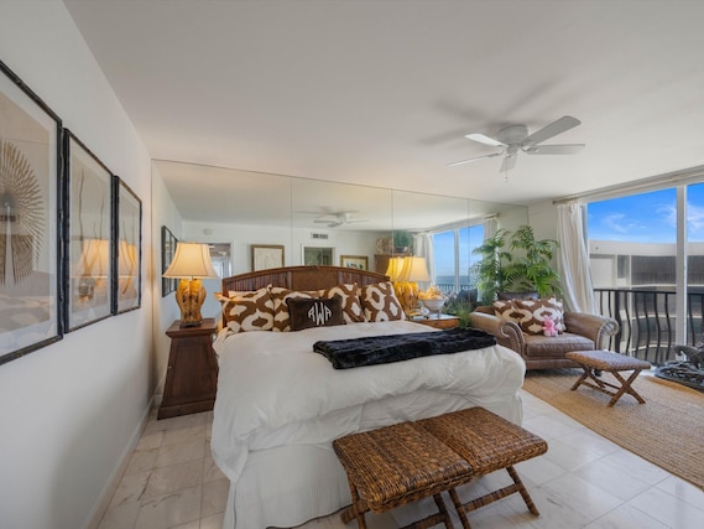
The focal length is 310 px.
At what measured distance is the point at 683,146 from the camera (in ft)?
8.62

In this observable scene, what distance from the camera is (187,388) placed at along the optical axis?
108 inches

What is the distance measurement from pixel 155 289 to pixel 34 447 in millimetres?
2082

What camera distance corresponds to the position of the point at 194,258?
2830mm

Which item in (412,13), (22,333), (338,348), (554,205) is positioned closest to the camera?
(22,333)

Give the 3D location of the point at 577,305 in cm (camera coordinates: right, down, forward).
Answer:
(329, 59, 430)

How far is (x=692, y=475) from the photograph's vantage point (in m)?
1.75

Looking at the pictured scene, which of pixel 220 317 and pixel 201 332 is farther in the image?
pixel 220 317

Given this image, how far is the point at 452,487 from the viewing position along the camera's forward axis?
1287 millimetres

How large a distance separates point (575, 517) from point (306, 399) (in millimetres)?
1495

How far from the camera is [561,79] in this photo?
68.6 inches

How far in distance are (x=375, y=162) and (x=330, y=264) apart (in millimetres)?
1308

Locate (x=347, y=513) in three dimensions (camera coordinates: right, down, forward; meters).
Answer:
(-0.02, 1.21, 1.49)

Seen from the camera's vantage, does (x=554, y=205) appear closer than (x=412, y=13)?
No

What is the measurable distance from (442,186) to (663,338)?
11.5 feet

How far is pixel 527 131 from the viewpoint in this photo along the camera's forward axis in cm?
232

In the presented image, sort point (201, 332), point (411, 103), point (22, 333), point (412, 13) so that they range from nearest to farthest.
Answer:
point (22, 333) → point (412, 13) → point (411, 103) → point (201, 332)

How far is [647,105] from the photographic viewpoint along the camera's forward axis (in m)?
1.98

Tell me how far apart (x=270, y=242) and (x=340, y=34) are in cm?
248

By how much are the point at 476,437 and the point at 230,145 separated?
111 inches

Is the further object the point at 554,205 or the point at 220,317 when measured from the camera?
the point at 554,205

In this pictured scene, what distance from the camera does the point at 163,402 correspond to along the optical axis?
8.74ft

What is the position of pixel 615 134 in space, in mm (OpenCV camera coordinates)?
(2165, -1066, 2406)
